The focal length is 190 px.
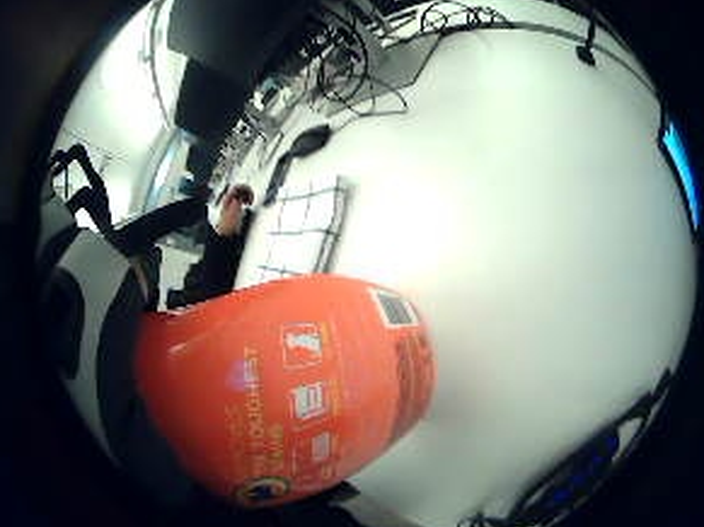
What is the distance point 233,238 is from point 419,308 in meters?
0.493

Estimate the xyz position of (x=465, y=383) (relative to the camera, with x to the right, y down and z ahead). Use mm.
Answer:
(82, 91, 109)

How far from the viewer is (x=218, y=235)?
0.430 m

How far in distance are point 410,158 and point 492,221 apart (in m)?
0.129

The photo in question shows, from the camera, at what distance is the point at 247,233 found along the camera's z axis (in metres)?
0.458

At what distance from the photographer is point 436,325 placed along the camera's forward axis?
0.137 m

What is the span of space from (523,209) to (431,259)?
0.093 metres

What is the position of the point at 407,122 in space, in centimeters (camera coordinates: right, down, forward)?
(7.8, -20.7, 22.0)

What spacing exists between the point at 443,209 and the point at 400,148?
118mm

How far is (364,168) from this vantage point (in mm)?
246

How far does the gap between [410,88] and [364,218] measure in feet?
0.904

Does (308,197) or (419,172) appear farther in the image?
(308,197)

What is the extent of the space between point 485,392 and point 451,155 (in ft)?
0.739

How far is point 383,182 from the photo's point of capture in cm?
21.7

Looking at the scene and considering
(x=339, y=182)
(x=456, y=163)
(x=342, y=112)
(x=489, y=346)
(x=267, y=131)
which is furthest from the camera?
(x=267, y=131)

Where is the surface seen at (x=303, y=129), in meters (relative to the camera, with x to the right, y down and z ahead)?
(-0.140, -0.365, 0.431)

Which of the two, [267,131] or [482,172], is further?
[267,131]

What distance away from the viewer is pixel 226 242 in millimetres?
444

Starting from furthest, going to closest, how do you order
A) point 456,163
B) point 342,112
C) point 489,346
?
1. point 342,112
2. point 456,163
3. point 489,346

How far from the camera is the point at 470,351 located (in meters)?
0.115

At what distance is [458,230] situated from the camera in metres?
0.146

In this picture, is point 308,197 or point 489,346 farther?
point 308,197

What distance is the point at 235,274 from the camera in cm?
44.6
